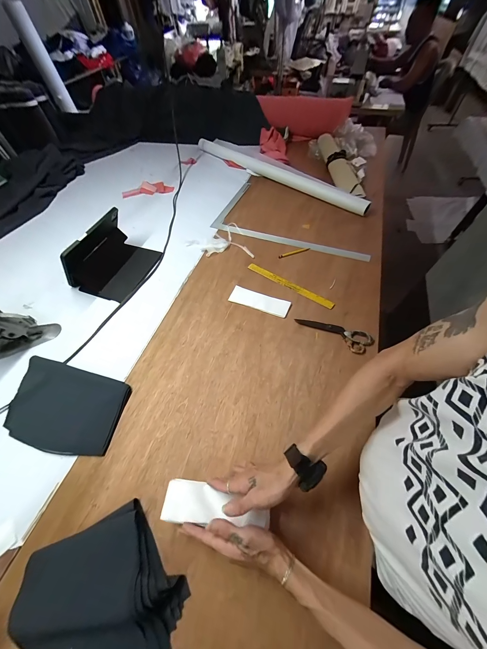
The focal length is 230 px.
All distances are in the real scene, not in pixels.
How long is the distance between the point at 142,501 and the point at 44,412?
13.05 inches

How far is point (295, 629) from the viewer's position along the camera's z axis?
1.175ft

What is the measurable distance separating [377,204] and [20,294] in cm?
136.2

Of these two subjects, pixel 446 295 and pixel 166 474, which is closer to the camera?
pixel 166 474

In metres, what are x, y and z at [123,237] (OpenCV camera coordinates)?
(-0.444, -0.322, 0.860)

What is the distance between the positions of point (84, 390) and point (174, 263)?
0.49 meters

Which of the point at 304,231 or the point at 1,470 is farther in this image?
the point at 304,231

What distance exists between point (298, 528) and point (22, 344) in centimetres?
85.8

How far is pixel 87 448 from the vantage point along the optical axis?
0.52 metres

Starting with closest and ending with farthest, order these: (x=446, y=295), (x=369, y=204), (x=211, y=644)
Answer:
(x=211, y=644)
(x=369, y=204)
(x=446, y=295)

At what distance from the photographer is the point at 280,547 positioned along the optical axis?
0.36 meters

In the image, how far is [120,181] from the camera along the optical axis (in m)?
1.21

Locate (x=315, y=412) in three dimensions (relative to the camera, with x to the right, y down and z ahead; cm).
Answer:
(16.5, 20.1, 53.3)

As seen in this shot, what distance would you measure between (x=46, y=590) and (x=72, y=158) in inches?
67.87

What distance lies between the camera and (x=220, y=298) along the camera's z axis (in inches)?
29.14

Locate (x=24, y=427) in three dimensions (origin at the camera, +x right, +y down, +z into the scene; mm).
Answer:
(-519, 244, 550)

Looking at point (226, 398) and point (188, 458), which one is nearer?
point (188, 458)

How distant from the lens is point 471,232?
3.498ft

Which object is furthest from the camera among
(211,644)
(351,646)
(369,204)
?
(369,204)

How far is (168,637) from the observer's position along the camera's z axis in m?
0.37

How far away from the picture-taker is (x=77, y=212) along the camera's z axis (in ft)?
3.48

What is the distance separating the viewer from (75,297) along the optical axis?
0.78 meters

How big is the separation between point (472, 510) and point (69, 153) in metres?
1.93
